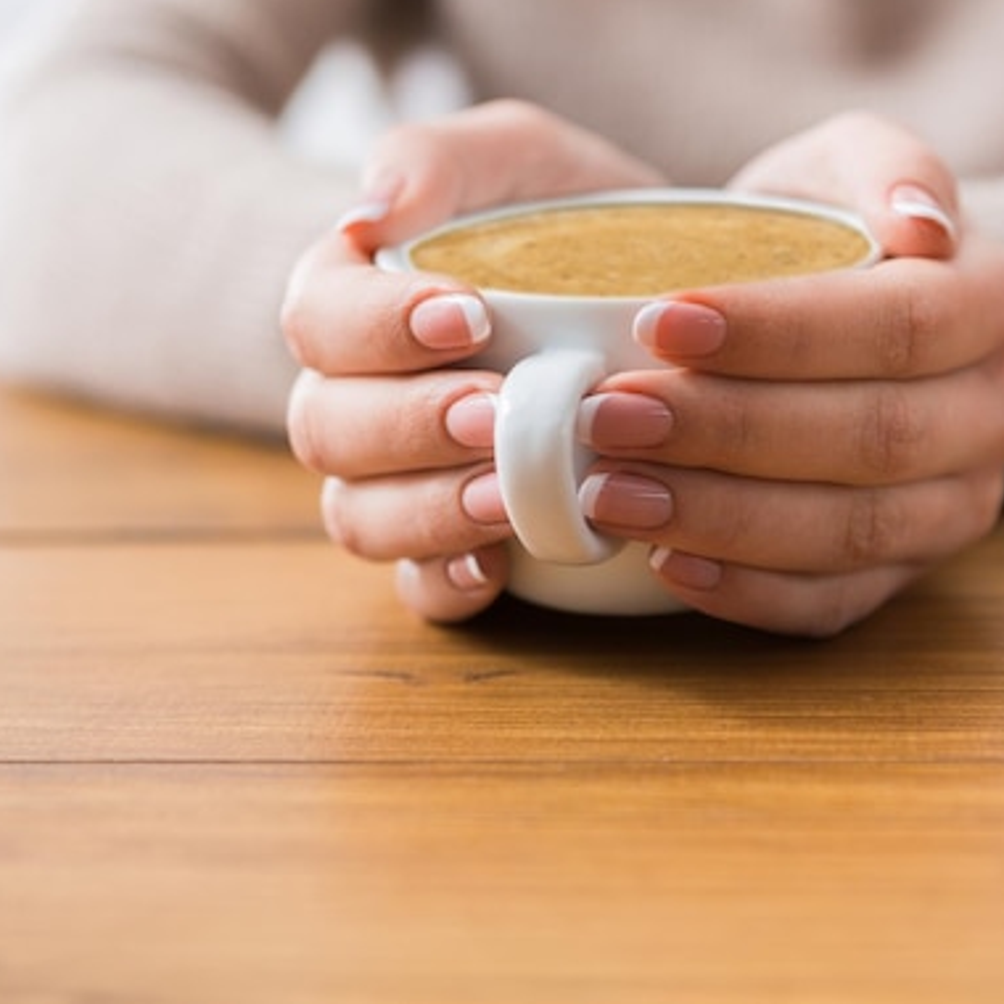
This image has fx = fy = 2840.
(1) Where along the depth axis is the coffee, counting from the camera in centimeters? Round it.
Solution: 57cm.
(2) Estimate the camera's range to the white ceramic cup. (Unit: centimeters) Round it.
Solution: 51cm.
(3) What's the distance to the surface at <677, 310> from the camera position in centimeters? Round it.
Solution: 52cm.
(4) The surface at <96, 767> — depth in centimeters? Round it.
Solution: 52cm.
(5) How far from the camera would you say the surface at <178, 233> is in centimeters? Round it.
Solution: 73cm.
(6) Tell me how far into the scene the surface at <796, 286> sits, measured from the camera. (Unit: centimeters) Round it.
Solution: 54cm.
